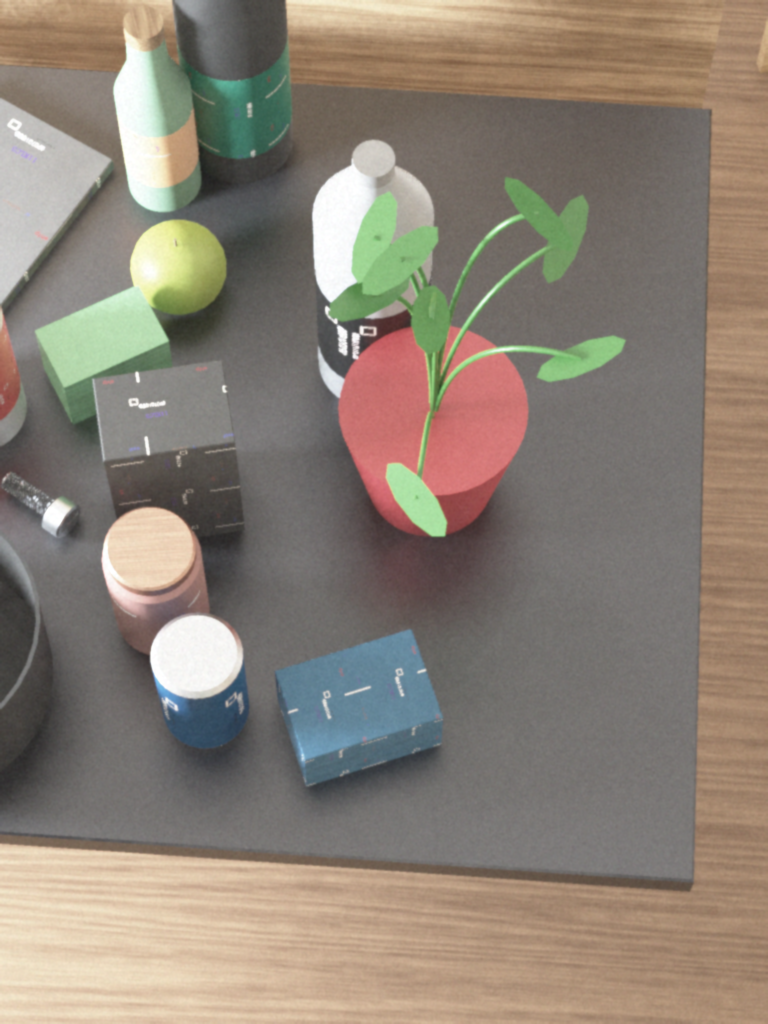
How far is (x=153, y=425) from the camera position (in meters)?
1.907

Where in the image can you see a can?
(201, 680)

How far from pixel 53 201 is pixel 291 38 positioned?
0.329 m

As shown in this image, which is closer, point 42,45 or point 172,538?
point 172,538

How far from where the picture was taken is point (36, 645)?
1.891 m

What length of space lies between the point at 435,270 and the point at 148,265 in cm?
24.0

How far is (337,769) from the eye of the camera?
195.5 cm

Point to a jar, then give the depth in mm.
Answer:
(153, 573), 1891 mm

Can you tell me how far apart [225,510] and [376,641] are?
164 mm

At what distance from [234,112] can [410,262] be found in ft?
1.362

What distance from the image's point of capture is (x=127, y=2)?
7.642 ft

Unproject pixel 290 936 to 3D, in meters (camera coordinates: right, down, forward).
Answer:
(-0.094, 0.426, 2.621)

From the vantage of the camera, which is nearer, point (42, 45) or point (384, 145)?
point (384, 145)

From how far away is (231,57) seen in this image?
78.98 inches

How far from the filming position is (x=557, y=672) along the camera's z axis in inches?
79.01

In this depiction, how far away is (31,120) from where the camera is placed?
2187 millimetres

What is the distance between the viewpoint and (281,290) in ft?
7.015

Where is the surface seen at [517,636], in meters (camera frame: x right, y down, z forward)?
(0.103, 0.096, 2.018)

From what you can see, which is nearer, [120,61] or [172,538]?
[172,538]
